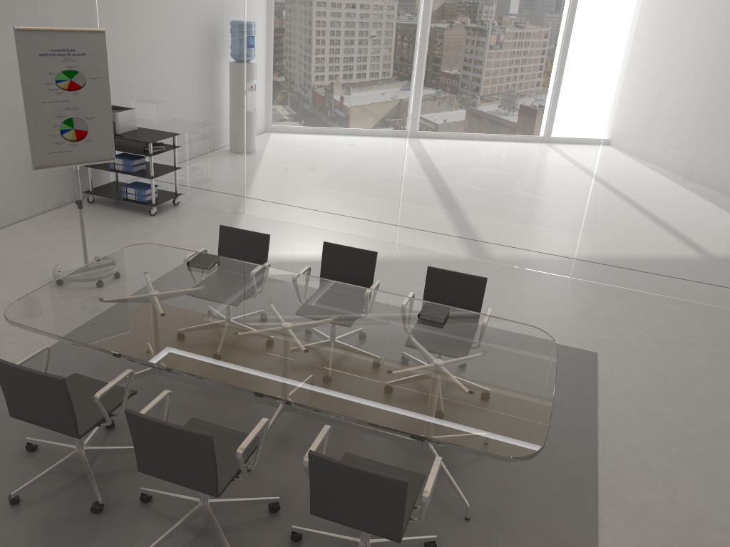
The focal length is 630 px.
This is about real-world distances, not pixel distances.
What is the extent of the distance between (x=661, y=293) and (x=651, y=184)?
1.11m

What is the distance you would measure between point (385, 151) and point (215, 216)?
2163 millimetres

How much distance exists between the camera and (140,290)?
3.91m

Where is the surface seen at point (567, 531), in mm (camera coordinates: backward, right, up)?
(-3339, 1067, -1365)

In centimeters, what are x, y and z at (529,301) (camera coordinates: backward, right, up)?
(-591, 154, -26)

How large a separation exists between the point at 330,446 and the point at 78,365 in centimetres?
190

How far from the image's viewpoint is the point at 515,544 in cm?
323

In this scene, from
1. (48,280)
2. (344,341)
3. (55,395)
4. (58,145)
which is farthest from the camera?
(48,280)

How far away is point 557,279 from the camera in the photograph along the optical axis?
644 cm

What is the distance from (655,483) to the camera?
12.3 ft

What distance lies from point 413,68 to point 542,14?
1.28 meters

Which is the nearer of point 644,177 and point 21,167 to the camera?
point 644,177

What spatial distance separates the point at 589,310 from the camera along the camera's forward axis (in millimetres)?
5831

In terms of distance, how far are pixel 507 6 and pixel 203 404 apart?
4383 mm

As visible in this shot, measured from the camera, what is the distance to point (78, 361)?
4418mm

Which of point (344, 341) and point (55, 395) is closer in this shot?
point (55, 395)

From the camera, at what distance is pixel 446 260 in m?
6.68

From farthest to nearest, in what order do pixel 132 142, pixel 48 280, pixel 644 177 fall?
1. pixel 132 142
2. pixel 644 177
3. pixel 48 280

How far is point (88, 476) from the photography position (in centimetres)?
333

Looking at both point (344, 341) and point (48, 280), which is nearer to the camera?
point (344, 341)

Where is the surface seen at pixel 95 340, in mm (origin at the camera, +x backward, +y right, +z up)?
(-3347, -1428, -353)

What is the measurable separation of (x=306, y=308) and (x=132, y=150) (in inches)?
163

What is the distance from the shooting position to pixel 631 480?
3755 millimetres
